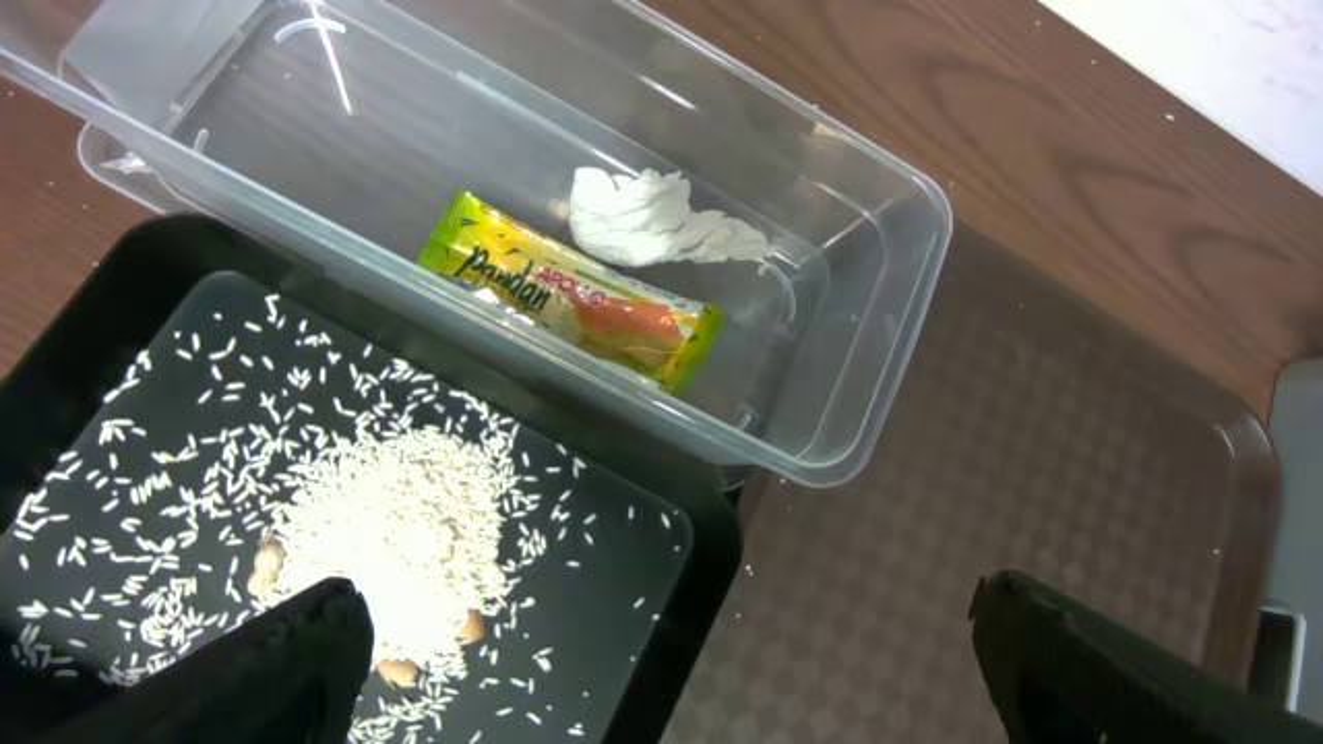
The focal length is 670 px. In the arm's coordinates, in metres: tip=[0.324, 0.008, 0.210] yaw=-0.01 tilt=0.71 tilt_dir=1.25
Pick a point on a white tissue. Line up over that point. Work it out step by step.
White tissue: pixel (635, 226)
Going straight down, the gripper lands at: (538, 545)
Gap right in the image ≈ 0.033 m
Gap up in the image ≈ 0.141 m
Image right, in the arm's axes = (cos(yaw), sin(yaw)) = (cos(-0.01), sin(-0.01)) = (1.000, -0.010)
Image up, in the arm's axes = (-sin(yaw), cos(yaw)) = (0.010, 1.000)
Move = gap right · image right + gap up · image up = 0.033 · (1.000, -0.010) + 0.141 · (0.010, 1.000) = (0.034, 0.141) m
Target = tip + move = (0.324, 0.008) + (0.034, 0.141) = (0.358, 0.149) m
Length of the move = √(0.034² + 0.141²) = 0.145 m
Lined up before moving (within 0.02 m)? 0.145 ≥ 0.02, so no
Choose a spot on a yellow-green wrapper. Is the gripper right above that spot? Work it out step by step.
Yellow-green wrapper: pixel (650, 329)
Going straight down, the gripper lands at: (538, 545)
Gap right in the image ≈ 0.044 m
Gap up in the image ≈ 0.097 m
Image right, in the arm's axes = (cos(yaw), sin(yaw)) = (cos(-0.01), sin(-0.01)) = (1.000, -0.010)
Image up, in the arm's axes = (-sin(yaw), cos(yaw)) = (0.010, 1.000)
Move = gap right · image right + gap up · image up = 0.044 · (1.000, -0.010) + 0.097 · (0.010, 1.000) = (0.045, 0.097) m
Target = tip + move = (0.324, 0.008) + (0.045, 0.097) = (0.369, 0.105) m
Length of the move = √(0.045² + 0.097²) = 0.107 m
Lined up (within 0.02 m)? 0.107 ≥ 0.02, so no
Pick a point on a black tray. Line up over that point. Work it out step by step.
Black tray: pixel (187, 277)
Going straight down, the gripper lands at: (538, 545)
Gap right in the image ≈ -0.153 m
Gap up in the image ≈ 0.108 m
Image right, in the arm's axes = (cos(yaw), sin(yaw)) = (cos(-0.01), sin(-0.01)) = (1.000, -0.010)
Image up, in the arm's axes = (-sin(yaw), cos(yaw)) = (0.010, 1.000)
Move = gap right · image right + gap up · image up = -0.153 · (1.000, -0.010) + 0.108 · (0.010, 1.000) = (-0.152, 0.110) m
Target = tip + move = (0.324, 0.008) + (-0.152, 0.110) = (0.172, 0.118) m
Length of the move = √((-0.152)² + 0.110²) = 0.188 m
Lined up before moving (within 0.02 m)? 0.188 ≥ 0.02, so no
